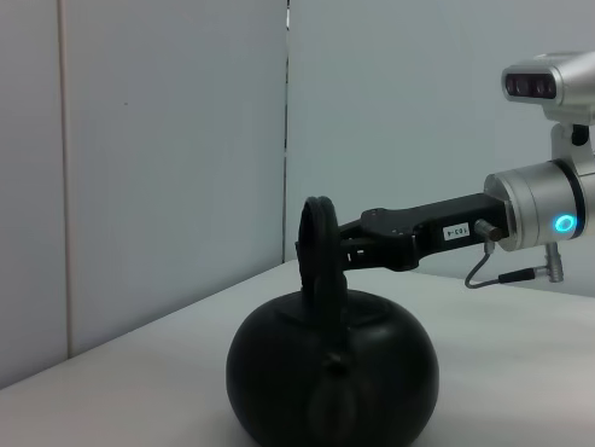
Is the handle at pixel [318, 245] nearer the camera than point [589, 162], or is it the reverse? The handle at pixel [318, 245] is in front.
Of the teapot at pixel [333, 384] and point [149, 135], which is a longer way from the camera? That's point [149, 135].
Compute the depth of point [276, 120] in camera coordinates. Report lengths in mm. Its depth is about 921 mm.
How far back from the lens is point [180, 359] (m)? 0.62 m or so.
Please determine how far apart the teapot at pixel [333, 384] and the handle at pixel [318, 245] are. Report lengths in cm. Straight line: 8 cm.
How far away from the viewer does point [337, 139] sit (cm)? Roughly 93 cm.
